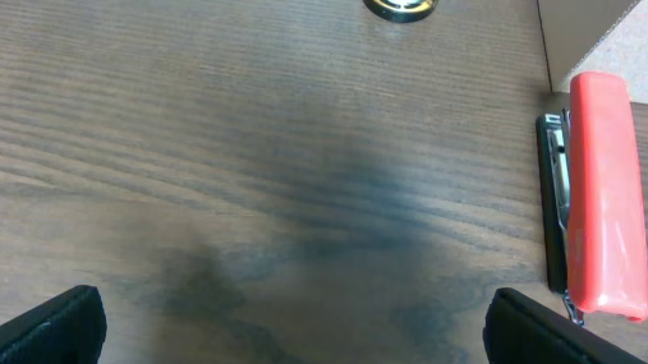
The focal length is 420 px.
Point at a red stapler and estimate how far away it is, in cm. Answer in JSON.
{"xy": [588, 151], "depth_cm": 16.4}
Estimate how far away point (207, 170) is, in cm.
19.7
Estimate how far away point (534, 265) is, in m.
0.179
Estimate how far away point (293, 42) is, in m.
0.234
